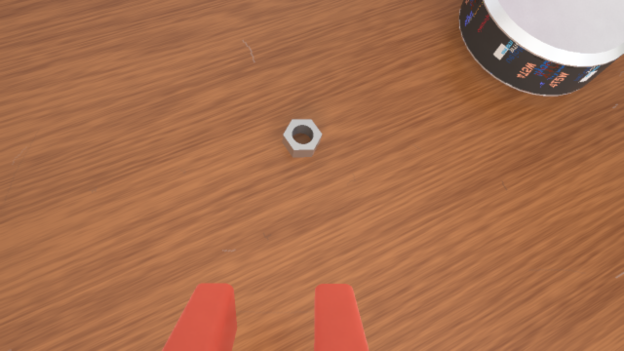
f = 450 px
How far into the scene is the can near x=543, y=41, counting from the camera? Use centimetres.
21.5 centimetres.
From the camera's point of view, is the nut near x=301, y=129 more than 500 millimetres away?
No.
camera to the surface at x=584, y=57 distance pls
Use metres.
0.215 metres.
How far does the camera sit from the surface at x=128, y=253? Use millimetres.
189 millimetres.
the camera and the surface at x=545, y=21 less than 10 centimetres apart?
No.
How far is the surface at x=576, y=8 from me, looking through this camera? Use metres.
0.226 metres.
